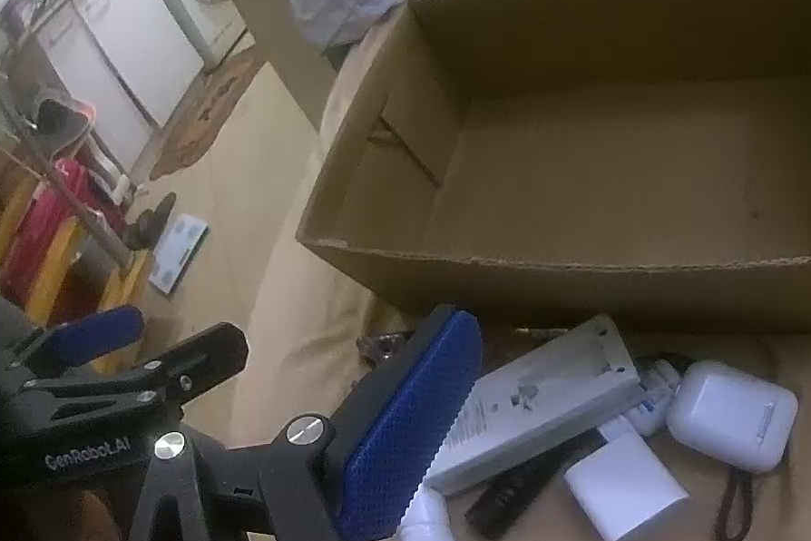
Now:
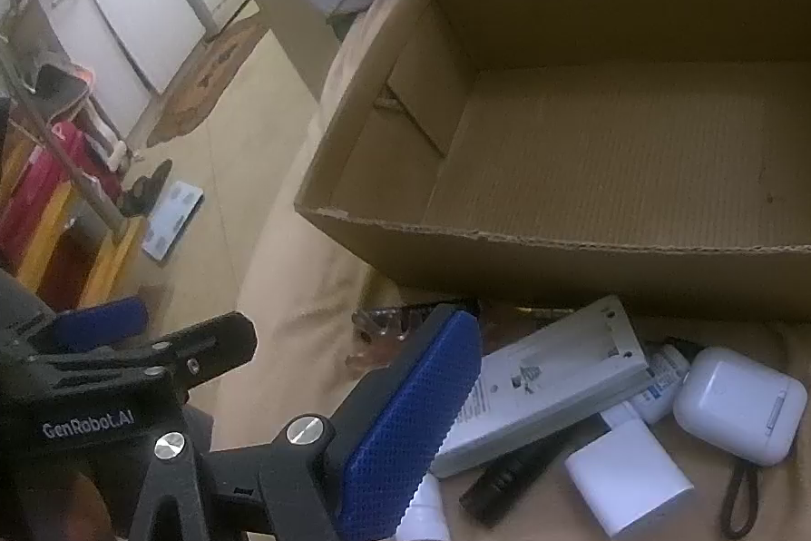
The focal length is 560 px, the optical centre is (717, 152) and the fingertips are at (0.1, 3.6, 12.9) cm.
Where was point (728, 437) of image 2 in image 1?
[720, 446]
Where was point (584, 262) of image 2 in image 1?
[574, 283]
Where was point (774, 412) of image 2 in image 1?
[764, 421]
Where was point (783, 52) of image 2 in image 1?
[765, 68]
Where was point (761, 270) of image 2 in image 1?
[745, 284]
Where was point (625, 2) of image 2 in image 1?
[608, 26]
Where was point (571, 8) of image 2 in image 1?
[557, 35]
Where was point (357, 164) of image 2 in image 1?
[356, 195]
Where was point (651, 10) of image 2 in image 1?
[634, 33]
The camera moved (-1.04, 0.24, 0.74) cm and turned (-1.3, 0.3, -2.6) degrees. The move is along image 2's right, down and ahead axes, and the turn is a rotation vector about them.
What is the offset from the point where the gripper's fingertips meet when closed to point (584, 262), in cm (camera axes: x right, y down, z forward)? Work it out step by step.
Match in image 1: (574, 283)
Lens distortion: too large to triangulate
Estimated depth: about 21.2 cm
Right of the camera: about -5.2 cm
Down from the camera: about 4.3 cm
Offset = (right, down, depth) - fingertips = (-5.2, 4.3, 21.2) - (0.1, 3.6, 12.9) = (-5.3, 0.7, 8.3) cm
Would the fingertips close on that exact spot? no
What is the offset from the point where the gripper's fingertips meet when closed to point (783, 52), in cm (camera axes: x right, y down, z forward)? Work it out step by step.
Match in image 1: (765, 68)
Lens distortion: small
With the camera's turn undone = (765, 68) rotated by (1.3, -0.3, 2.6) degrees = (766, 57)
Parallax in x = 766 - 783 = -17 px
Pixels from centre = 766 - 717 = 49 px
Depth = (focal length * move right - pixels from centre * move ahead) / parallax = (560 * (-1.04) - 49 * 0.74) / (-17) = (-582.4 - 36.26) / (-17) = -618.66 / (-17) = 36.4 cm
Right of the camera = (x - centre x) * depth / focal length = (783 - 717) * 36.4 / 560 = 4.3 cm
Down from the camera = (y - centre y) * depth / focal length = (52 - 152) * 36.4 / 560 = -6.5 cm
Offset = (right, down, depth) - fingertips = (4.3, -6.5, 36.4) - (0.1, 3.6, 12.9) = (4.2, -10.1, 23.5) cm
Would the fingertips close on that exact spot? no
